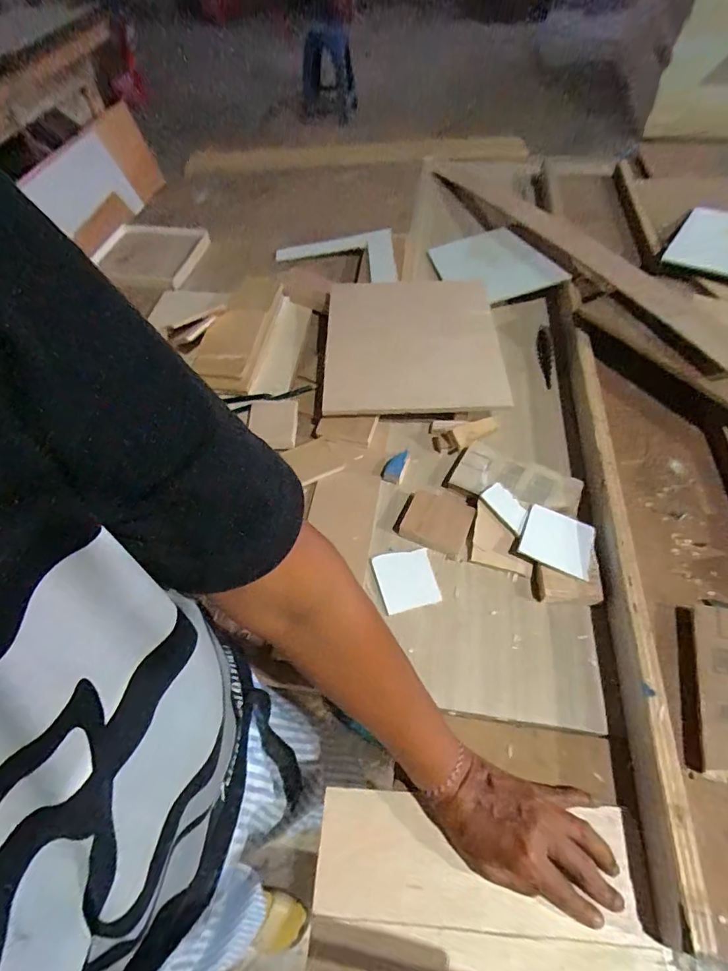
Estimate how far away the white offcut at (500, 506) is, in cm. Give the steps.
Edge pixels: (483, 491), (522, 530)
Actual size ≈ 6.0 cm
Size in pixels = √((522 - 483)² + (530 - 491)²) = 55 px
Focal length ≈ 480 px
Distance = focal length × actual size / size in pixels = 480 × 6.0 / 55 = 52.4 cm
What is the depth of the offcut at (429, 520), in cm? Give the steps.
Edge pixels: (404, 506), (470, 532)
Actual size ≈ 7.7 cm
Size in pixels = √((470 - 404)² + (532 - 506)²) = 71 px
Distance = focal length × actual size / size in pixels = 480 × 7.7 / 71 = 52.1 cm
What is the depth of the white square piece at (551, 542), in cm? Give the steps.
Edge pixels: (523, 528), (592, 555)
Actual size ≈ 7.6 cm
Size in pixels = √((592 - 523)² + (555 - 528)²) = 74 px
Distance = focal length × actual size / size in pixels = 480 × 7.6 / 74 = 49.3 cm
